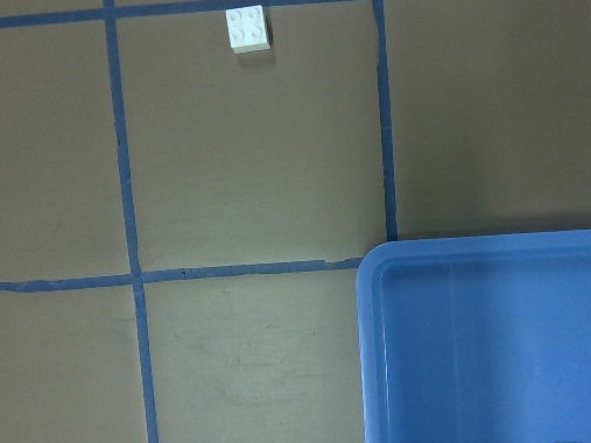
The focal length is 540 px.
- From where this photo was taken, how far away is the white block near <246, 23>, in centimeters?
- Roughly 46.4 centimeters.
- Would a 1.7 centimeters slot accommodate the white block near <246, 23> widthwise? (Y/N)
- N
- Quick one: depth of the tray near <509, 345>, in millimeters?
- Its depth is about 507 millimeters.
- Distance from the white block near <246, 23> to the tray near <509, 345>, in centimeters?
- roughly 37.3 centimeters
